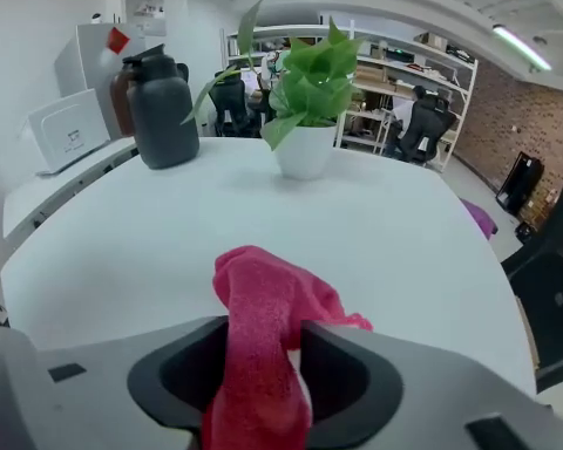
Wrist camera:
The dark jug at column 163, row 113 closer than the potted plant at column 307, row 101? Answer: No.
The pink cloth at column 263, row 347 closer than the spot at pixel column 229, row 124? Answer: Yes.
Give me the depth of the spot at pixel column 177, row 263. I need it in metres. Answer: 0.15 m.
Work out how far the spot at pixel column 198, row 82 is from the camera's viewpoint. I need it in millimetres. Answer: 1866 mm.
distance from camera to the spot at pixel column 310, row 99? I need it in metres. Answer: 0.19 m.
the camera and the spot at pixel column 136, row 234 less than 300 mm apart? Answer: Yes.
